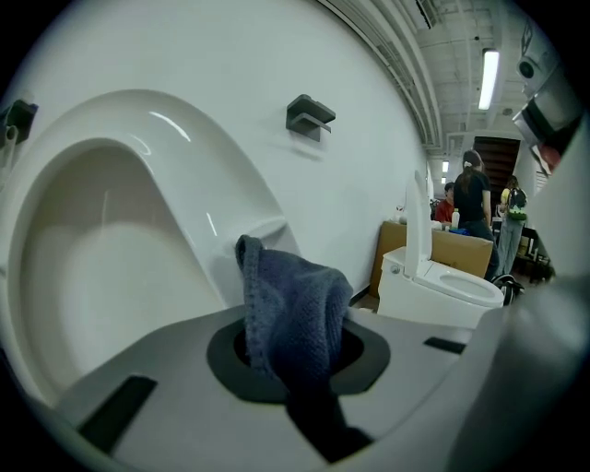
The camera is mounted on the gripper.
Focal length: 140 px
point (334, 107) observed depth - 53.4 centimeters.
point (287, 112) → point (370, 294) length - 135.1 centimeters.
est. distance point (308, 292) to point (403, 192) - 179.3 centimeters.
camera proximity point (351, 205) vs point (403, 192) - Point (351, 205).
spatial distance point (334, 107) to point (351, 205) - 51.8 centimeters.
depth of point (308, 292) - 7.8 centimeters.
